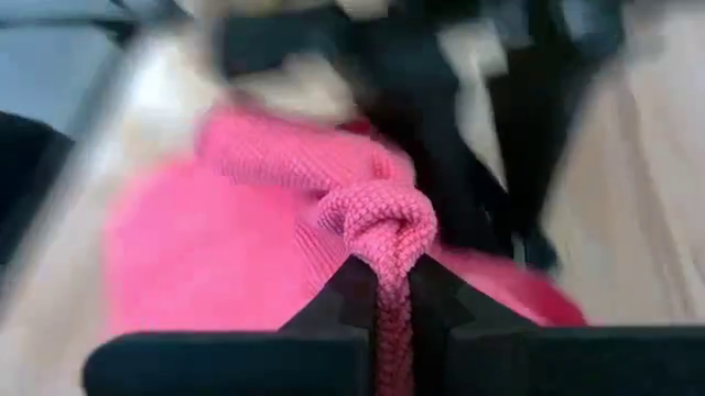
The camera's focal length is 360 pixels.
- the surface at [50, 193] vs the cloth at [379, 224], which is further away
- I'd go with the surface at [50, 193].
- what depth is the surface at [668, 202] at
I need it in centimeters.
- I'd say 15.4 cm.
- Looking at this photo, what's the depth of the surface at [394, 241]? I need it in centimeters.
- Depth: 8.4 cm.
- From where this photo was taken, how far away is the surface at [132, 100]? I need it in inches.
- The camera is 8.8 in from the surface at [132, 100].
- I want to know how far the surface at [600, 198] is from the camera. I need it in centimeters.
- Depth: 15.8 cm.
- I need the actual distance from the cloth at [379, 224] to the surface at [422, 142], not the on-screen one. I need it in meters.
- 0.053 m or so.
